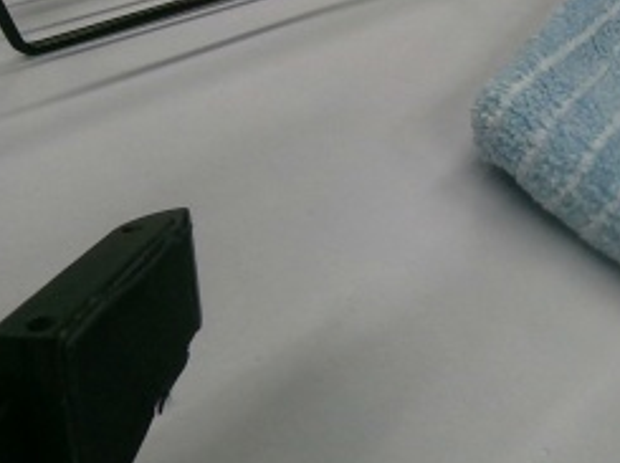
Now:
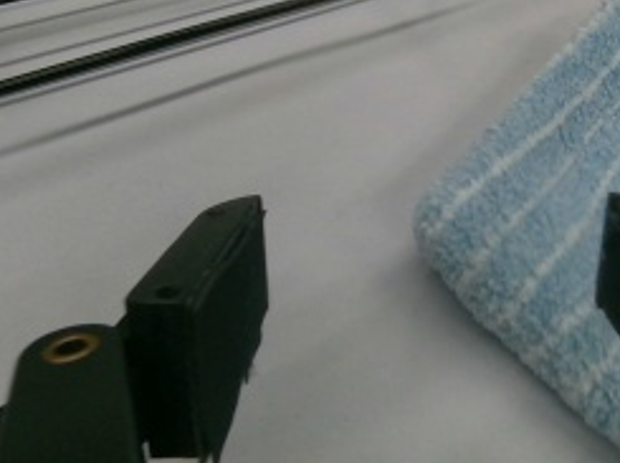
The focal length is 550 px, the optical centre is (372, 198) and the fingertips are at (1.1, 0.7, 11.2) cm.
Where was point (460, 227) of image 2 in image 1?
[518, 112]
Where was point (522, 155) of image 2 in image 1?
[564, 56]
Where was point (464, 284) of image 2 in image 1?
[526, 164]
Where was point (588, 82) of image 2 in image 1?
[611, 2]
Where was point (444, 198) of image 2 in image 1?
[500, 90]
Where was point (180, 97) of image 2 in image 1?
[234, 42]
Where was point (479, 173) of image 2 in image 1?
[528, 69]
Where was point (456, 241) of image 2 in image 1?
[516, 125]
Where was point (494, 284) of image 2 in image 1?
[554, 159]
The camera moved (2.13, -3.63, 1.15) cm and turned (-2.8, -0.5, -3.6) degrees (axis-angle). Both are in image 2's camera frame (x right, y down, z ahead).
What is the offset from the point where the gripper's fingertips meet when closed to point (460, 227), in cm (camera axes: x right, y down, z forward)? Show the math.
In image 1: (518, 112)
Lens distortion: small
Without the rotation = (518, 112) rotated by (2.8, 0.5, 3.6) degrees = (530, 94)
Shift in y = 94 - 227 = -133 px
Pixels from centre = 94 - 198 = -104 px
Depth = (focal length × move down - pixels from centre × move ahead) / shift = (550 × (-3.63) - (-104) × 1.15) / (-133) = (-1996.5 - (-119.6)) / (-133) = -1876.9 / (-133) = 14.1 cm
Right of the camera = (x - centre x) × depth / focal length = (460 - 372) × 14.1 / 550 = 2.3 cm
Down from the camera = (y - centre y) × depth / focal length = (227 - 198) × 14.1 / 550 = 0.7 cm
Offset = (right, down, depth) - fingertips = (2.3, 0.7, 14.1) - (1.1, 0.7, 11.2) = (1.2, 0.0, 2.9) cm
Is that point where the fingertips would close? no
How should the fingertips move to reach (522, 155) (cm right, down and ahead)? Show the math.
In image 1: (564, 56)
Lens distortion: small
Without the rotation = (564, 56) rotated by (2.8, 0.5, 3.6) degrees = (582, 39)
Shift in y = 39 - 155 = -116 px
Pixels from centre = 39 - 198 = -159 px
Depth = (focal length × move down - pixels from centre × move ahead) / shift = (550 × (-3.63) - (-159) × 1.15) / (-116) = (-1996.5 - (-182.85)) / (-116) = -1813.65 / (-116) = 15.6 cm
Right of the camera = (x - centre x) × depth / focal length = (522 - 372) × 15.6 / 550 = 4.3 cm
Down from the camera = (y - centre y) × depth / focal length = (155 - 198) × 15.6 / 550 = -1.2 cm
Offset = (right, down, depth) - fingertips = (4.3, -1.2, 15.6) - (1.1, 0.7, 11.2) = (3.2, -1.9, 4.4) cm
Is that point where the fingertips would close? no
